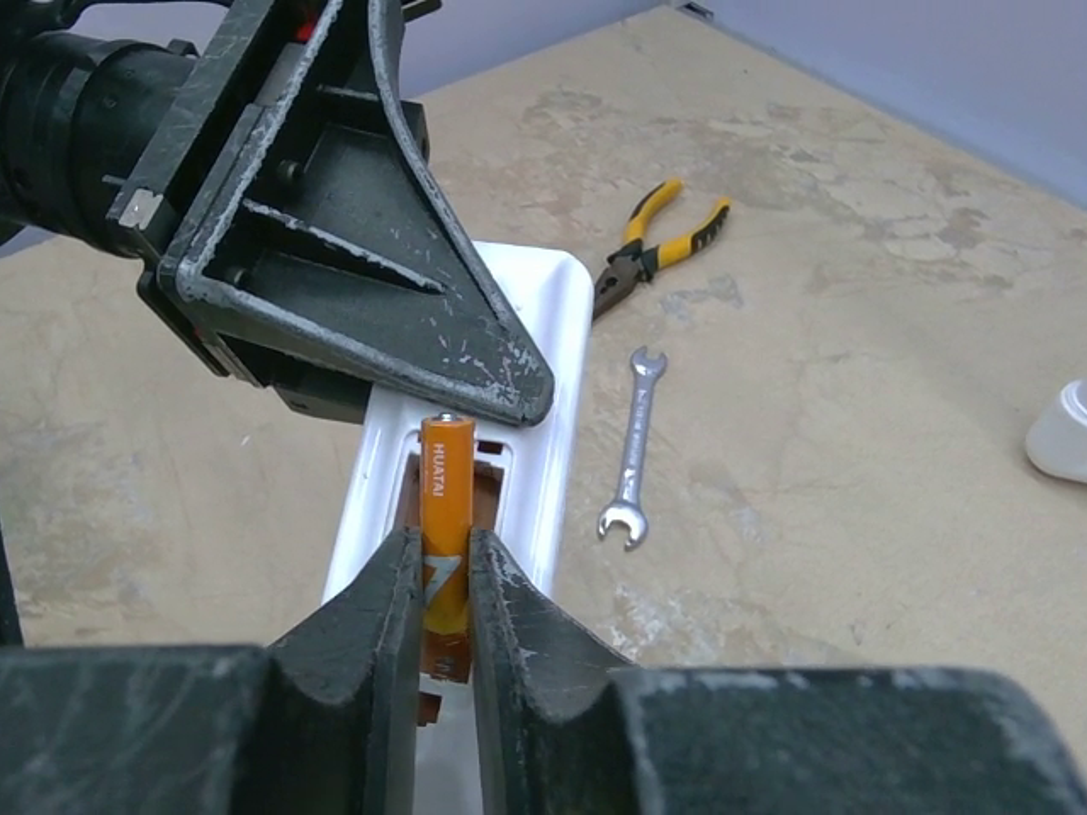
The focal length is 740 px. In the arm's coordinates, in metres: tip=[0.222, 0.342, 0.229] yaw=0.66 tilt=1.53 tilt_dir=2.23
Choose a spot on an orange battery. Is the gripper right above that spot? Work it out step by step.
Orange battery: at (447, 493)
Going straight down, the gripper lands at: (447, 547)
Gap right in the picture ≈ 0.001 m
Gap up in the picture ≈ 0.003 m
Picture right, in the arm's axes = (cos(yaw), sin(yaw)) = (cos(0.66), sin(0.66)) = (0.790, 0.613)
Picture up, in the arm's axes = (-sin(yaw), cos(yaw)) = (-0.613, 0.790)
Move = gap right × picture right + gap up × picture up = 0.001 × (0.790, 0.613) + 0.003 × (-0.613, 0.790) = (-0.001, 0.003) m
Goal = tip + move = (0.222, 0.342) + (-0.001, 0.003) = (0.221, 0.345) m
Distance to move = √((-0.001)² + 0.003²) = 0.003 m
Lined up (within 0.02 m)? 0.003 < 0.02, so yes
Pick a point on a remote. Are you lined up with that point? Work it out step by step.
Remote: at (539, 325)
Going straight down, the gripper lands at: (447, 547)
Gap right in the picture ≈ 0.023 m
Gap up in the picture ≈ 0.052 m
Picture right, in the arm's axes = (cos(yaw), sin(yaw)) = (cos(0.66), sin(0.66)) = (0.790, 0.613)
Picture up, in the arm's axes = (-sin(yaw), cos(yaw)) = (-0.613, 0.790)
Move = gap right × picture right + gap up × picture up = 0.023 × (0.790, 0.613) + 0.052 × (-0.613, 0.790) = (-0.014, 0.055) m
Goal = tip + move = (0.222, 0.342) + (-0.014, 0.055) = (0.208, 0.397) m
Distance to move = √((-0.014)² + 0.055²) = 0.057 m
Lined up (within 0.02 m)? 0.057 ≥ 0.02, so no
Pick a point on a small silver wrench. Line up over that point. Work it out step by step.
Small silver wrench: at (634, 452)
Going straight down, the gripper lands at: (447, 547)
Gap right in the picture ≈ 0.079 m
Gap up in the picture ≈ 0.172 m
Picture right, in the arm's axes = (cos(yaw), sin(yaw)) = (cos(0.66), sin(0.66)) = (0.790, 0.613)
Picture up, in the arm's axes = (-sin(yaw), cos(yaw)) = (-0.613, 0.790)
Move = gap right × picture right + gap up × picture up = 0.079 × (0.790, 0.613) + 0.172 × (-0.613, 0.790) = (-0.043, 0.184) m
Goal = tip + move = (0.222, 0.342) + (-0.043, 0.184) = (0.179, 0.526) m
Distance to move = √((-0.043)² + 0.184²) = 0.189 m
Lined up to begin with (within 0.02 m)? 0.189 ≥ 0.02, so no
